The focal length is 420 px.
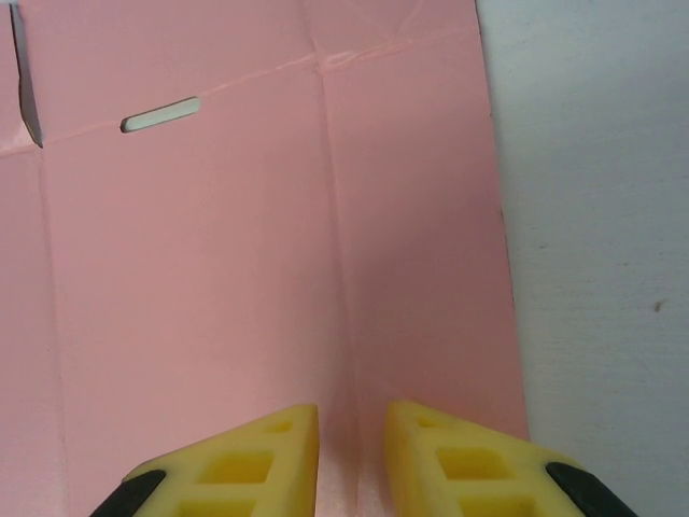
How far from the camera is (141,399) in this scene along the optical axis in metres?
0.115

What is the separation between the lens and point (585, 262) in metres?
0.079

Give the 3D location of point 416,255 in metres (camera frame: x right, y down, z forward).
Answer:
(0.015, -0.001, 0.089)

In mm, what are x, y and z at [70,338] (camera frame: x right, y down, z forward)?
(-84, 24, 126)

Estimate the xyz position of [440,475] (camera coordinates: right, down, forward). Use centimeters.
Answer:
(1.4, 3.2, 6.2)

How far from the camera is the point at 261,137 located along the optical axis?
103 mm

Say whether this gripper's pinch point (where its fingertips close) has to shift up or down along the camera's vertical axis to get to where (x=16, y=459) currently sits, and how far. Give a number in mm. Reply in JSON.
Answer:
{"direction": "down", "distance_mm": 29}

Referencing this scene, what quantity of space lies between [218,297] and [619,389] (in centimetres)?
9.0

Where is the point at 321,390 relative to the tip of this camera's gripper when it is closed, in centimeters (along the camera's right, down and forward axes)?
(-0.7, -0.5, 0.3)

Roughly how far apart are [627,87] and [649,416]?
0.060m

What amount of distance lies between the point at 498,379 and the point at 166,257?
8.8 cm

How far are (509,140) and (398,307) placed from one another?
0.133ft

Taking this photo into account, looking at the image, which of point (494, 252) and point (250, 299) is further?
point (250, 299)

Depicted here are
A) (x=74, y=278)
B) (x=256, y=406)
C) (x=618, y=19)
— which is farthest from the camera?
(x=74, y=278)

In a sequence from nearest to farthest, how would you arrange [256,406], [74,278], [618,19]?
[618,19]
[256,406]
[74,278]

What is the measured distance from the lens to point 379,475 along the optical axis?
92 mm

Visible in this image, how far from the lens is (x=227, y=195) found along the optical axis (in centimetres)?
10.6

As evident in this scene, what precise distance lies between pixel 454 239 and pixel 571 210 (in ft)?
0.073

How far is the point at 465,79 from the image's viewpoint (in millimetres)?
85

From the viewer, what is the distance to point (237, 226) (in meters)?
0.105

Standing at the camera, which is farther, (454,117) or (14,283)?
(14,283)

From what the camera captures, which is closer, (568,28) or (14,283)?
(568,28)

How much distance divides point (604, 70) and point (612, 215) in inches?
1.06

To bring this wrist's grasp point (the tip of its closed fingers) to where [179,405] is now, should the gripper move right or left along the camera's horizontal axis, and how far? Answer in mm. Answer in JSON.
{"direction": "left", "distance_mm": 45}

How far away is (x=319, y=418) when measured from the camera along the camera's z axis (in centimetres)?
9.7

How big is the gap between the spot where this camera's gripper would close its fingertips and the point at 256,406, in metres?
0.025

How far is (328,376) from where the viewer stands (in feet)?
0.316
